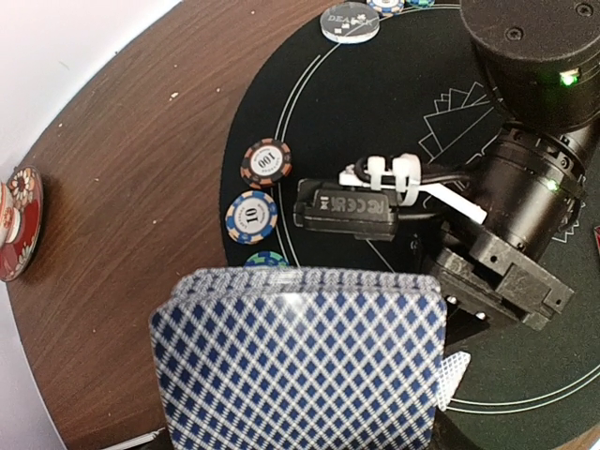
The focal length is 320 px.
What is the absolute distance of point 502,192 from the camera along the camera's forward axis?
132mm

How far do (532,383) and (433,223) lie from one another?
15.6cm

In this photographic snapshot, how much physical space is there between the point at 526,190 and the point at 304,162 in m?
0.17

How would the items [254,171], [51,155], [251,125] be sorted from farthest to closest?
[51,155] → [251,125] → [254,171]

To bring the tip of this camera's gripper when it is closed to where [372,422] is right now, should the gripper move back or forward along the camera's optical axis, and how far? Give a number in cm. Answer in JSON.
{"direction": "back", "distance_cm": 3.4}

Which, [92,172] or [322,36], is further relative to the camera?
[92,172]

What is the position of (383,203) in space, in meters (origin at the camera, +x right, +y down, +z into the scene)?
(0.037, -0.015, 0.148)

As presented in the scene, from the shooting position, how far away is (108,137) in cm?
30.6

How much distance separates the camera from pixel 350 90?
256 millimetres

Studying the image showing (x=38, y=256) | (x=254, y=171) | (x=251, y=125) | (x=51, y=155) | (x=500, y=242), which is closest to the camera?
(x=500, y=242)

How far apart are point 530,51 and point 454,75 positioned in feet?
0.67

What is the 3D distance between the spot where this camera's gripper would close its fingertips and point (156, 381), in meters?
0.21

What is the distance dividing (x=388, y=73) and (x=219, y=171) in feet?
0.57

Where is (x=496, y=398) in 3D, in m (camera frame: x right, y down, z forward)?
(0.139, 0.121, 0.182)

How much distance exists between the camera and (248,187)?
0.826 ft

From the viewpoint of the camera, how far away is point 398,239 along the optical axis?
0.728 feet

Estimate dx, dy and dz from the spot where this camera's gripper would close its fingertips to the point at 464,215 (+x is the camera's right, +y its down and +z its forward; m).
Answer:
(0.073, -0.062, 0.043)

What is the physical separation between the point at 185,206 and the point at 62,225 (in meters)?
0.18

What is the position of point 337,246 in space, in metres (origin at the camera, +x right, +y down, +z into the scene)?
(0.022, 0.009, 0.229)

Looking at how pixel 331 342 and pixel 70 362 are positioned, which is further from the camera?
pixel 70 362

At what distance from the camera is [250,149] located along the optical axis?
0.25 metres

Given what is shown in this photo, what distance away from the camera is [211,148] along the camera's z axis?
271mm

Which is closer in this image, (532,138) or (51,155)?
(532,138)

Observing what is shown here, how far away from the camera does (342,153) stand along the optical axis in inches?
9.60

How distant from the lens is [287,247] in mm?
235

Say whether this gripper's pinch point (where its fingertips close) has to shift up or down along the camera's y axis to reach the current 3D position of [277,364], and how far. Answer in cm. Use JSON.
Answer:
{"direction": "up", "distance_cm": 2.8}

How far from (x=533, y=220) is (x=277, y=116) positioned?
0.707 feet
